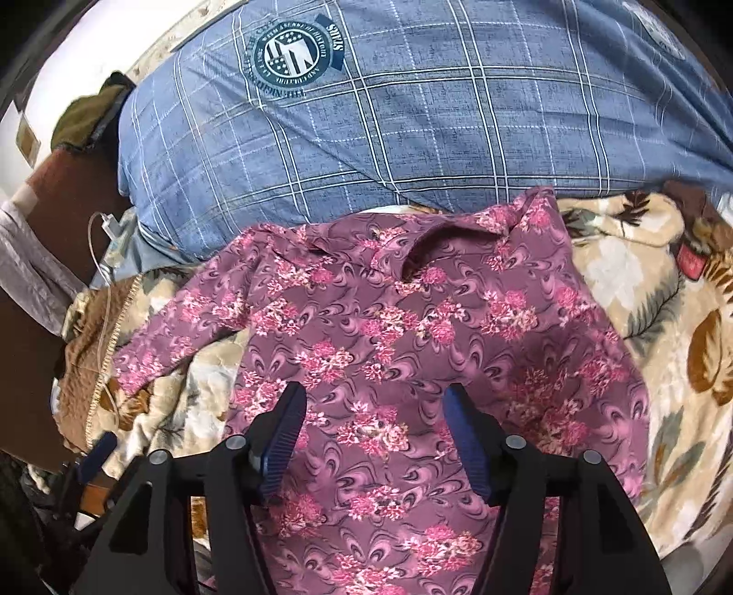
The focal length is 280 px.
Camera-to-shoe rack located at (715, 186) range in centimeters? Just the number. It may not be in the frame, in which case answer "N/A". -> N/A
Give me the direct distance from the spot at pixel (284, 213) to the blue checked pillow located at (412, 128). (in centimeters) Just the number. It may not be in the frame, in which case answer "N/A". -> 23.6
